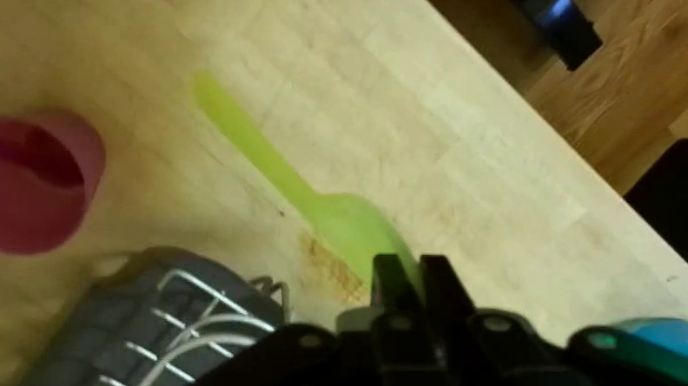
Let me know the depth of point (x=488, y=71).
It's roughly 42.2 cm from the lens.

nearer the camera? point (x=533, y=256) or point (x=426, y=297)
Should be point (x=426, y=297).

Point (x=673, y=278) and point (x=353, y=78): which of them is farther from the lens?
Probably point (x=673, y=278).

Point (x=533, y=256) and point (x=488, y=71): distance?
Just about 13.8 cm.

